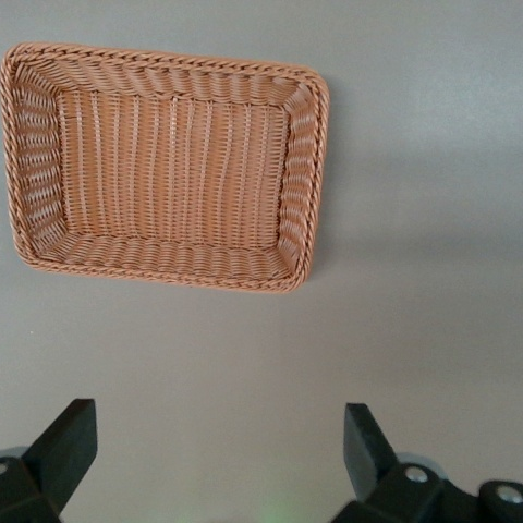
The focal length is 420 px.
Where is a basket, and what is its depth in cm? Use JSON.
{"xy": [160, 166], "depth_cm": 51.4}
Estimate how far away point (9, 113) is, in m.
0.448
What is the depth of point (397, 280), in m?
0.549
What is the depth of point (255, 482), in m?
0.648
